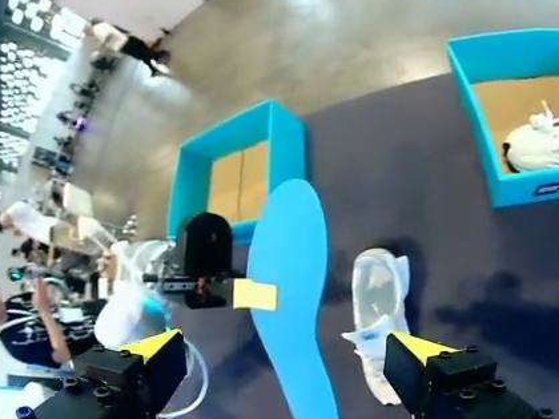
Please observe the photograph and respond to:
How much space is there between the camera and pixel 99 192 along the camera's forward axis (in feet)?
14.435

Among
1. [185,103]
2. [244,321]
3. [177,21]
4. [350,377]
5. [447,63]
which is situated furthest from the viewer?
[177,21]

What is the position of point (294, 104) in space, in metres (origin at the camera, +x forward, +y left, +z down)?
(1.918, -0.106, -0.758)

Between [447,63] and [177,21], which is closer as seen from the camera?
[447,63]

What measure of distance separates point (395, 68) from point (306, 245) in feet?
5.641

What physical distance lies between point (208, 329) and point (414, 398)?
78.3cm

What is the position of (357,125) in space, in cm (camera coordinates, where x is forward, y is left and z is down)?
(63.2, -18.4, -20.3)

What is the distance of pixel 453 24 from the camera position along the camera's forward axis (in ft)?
4.306

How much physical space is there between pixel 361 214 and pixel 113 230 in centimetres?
318.6

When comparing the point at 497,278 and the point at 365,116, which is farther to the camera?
the point at 365,116

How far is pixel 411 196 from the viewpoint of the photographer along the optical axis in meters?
0.514

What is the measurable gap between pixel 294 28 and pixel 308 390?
2741 mm

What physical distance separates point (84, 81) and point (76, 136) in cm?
133.4

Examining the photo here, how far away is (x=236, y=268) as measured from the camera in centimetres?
74.3

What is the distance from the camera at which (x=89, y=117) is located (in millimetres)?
5491

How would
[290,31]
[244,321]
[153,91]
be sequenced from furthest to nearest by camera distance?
[153,91] > [290,31] > [244,321]

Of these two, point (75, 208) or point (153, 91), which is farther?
point (153, 91)

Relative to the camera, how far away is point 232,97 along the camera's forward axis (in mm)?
2439

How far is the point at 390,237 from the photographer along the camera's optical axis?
20.44 inches

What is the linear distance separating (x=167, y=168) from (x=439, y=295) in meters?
2.888

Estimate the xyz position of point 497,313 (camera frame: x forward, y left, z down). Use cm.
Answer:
(35.3, -37.8, 17.1)

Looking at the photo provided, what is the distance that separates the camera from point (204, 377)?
712 millimetres

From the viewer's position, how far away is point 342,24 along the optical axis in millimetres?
1884
